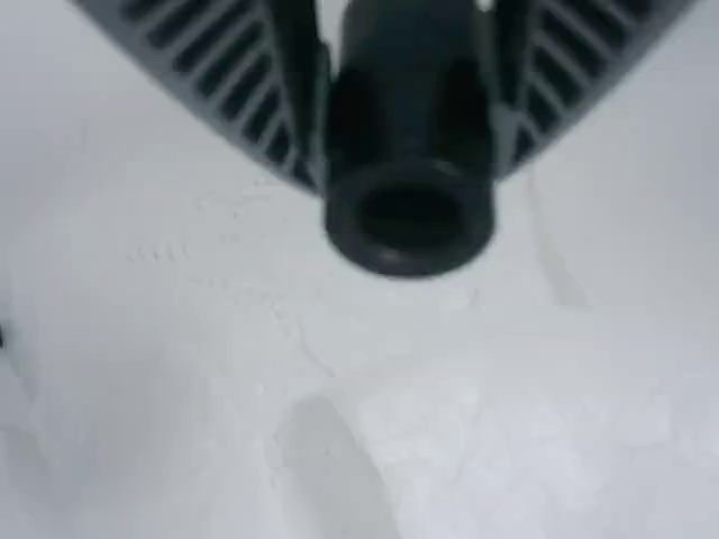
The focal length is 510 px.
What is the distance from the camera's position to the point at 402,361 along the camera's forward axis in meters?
0.254

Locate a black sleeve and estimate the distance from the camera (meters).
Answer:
[410, 213], 0.092 meters

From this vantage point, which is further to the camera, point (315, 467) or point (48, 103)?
point (315, 467)

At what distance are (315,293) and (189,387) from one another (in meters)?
0.082

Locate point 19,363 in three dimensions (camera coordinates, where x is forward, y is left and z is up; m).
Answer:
(0.247, 0.161, -0.049)

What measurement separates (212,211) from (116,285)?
5.9cm

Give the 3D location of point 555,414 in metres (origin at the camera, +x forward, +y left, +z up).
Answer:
(0.270, -0.107, -0.081)

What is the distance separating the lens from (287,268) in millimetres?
233

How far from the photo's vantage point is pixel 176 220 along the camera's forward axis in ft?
0.727

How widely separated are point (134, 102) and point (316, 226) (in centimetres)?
8.8

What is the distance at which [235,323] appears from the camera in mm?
243

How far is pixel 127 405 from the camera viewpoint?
25.8 centimetres

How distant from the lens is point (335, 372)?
0.255 m

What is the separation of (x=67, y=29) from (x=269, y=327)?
14.6 centimetres

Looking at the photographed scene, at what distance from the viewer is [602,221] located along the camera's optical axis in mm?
231

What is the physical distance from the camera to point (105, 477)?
0.274 m
